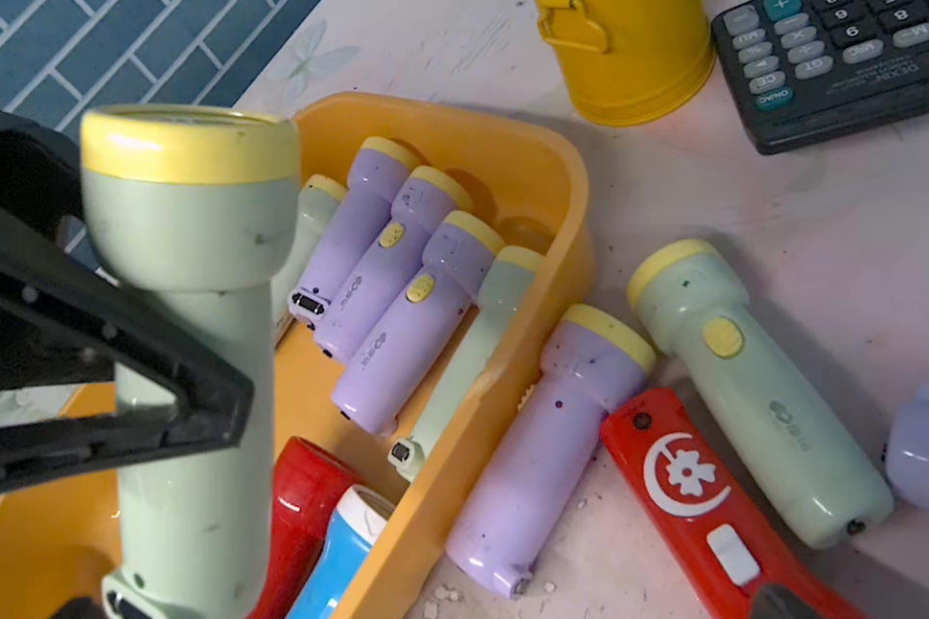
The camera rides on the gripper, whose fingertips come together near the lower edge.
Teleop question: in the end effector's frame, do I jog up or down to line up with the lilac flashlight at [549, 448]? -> down
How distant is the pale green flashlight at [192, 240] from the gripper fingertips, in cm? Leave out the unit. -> 7.3
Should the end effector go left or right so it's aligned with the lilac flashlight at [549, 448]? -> right
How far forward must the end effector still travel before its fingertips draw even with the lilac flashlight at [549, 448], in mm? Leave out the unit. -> 153
